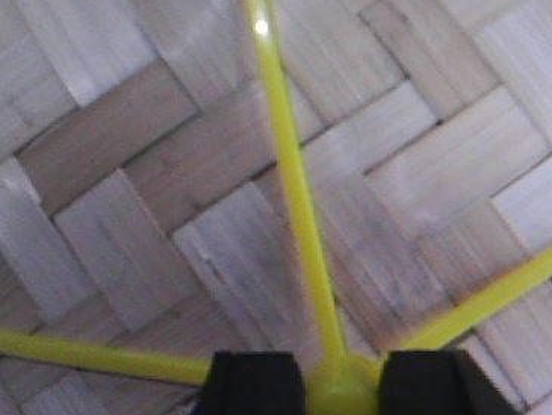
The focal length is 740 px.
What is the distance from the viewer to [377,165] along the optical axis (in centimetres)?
14.5

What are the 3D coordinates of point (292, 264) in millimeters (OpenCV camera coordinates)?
(3, 11, 142)

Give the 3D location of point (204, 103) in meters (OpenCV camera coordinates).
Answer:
(-0.014, -0.020, 0.148)

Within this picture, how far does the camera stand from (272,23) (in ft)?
0.493

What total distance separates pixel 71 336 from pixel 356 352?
0.174ft

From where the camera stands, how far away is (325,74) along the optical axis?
0.149 m

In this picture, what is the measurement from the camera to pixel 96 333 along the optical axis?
14.2 centimetres

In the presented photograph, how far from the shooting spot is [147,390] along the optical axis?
14.0cm

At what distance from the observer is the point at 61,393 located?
5.53 inches

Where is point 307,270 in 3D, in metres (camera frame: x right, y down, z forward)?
(0.006, 0.012, 0.140)

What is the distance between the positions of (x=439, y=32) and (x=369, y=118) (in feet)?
0.078

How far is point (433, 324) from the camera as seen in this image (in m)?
0.138

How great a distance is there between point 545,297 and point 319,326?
44 millimetres

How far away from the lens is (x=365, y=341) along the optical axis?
13.9 centimetres

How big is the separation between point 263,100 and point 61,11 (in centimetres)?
4.5

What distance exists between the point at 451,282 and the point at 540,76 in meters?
0.047

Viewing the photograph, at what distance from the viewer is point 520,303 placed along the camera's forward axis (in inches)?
5.50

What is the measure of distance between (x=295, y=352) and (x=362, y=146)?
0.137ft
